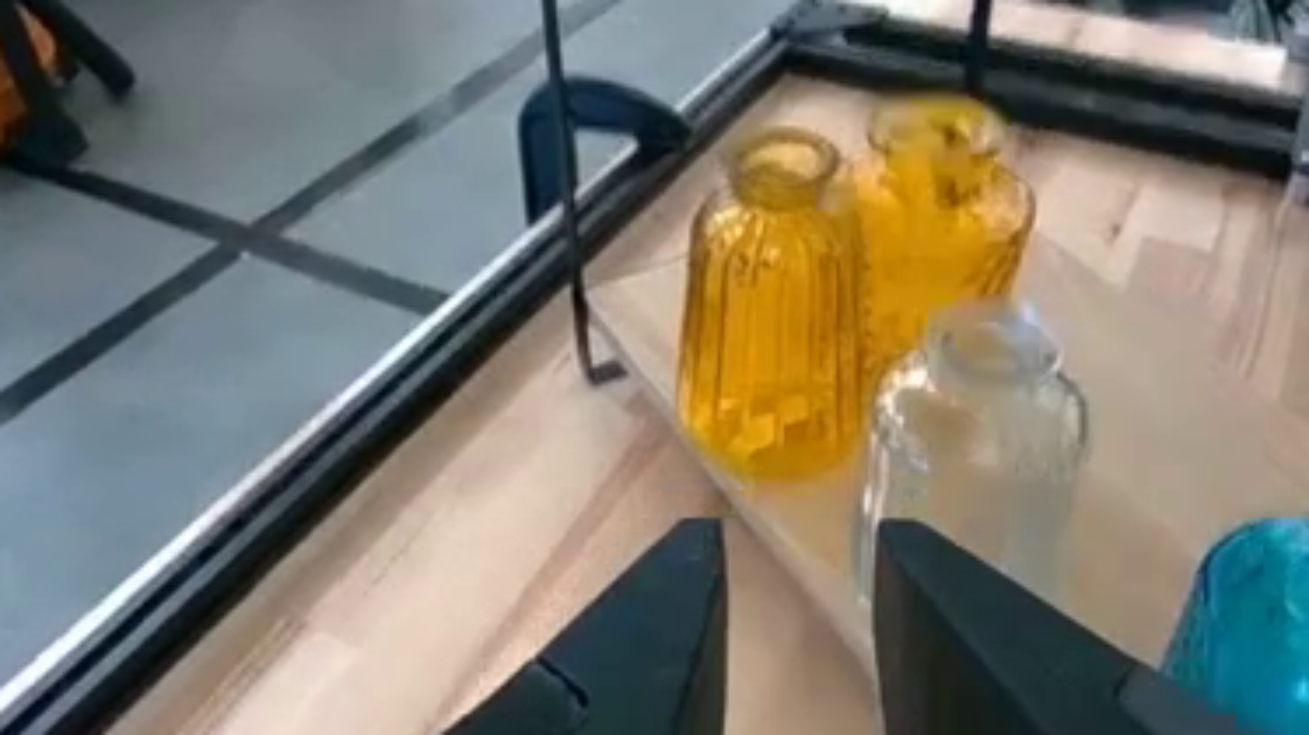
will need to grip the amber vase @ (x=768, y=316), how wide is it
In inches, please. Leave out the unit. 2.2
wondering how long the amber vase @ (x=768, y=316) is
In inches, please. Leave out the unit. 4.6
